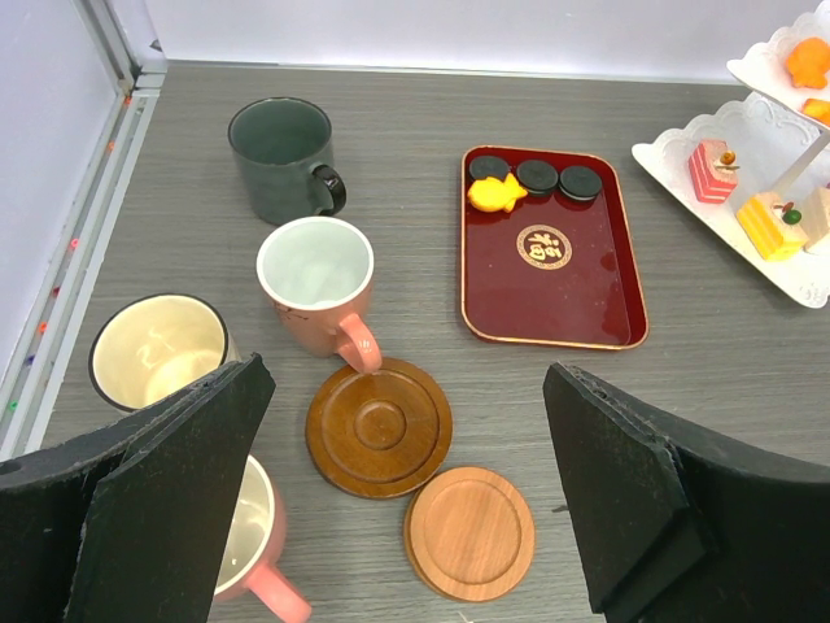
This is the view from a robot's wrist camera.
If the pink mug at (315,262) were picked up and set down at the cream mug at (165,340), it would have traveled across the image to the left.
From the camera's view, relative to the cream mug at (165,340), the dark red tray at (584,304) is on the right.
Vertical direction of the dark green mug at (278,135) from the dark red tray at (584,304) in the frame: up
As seen in the photo, from the gripper the dark green mug at (278,135) is off to the left.
In image terms, the vertical direction the cream mug at (165,340) must move to reach the dark green mug at (278,135) is up.
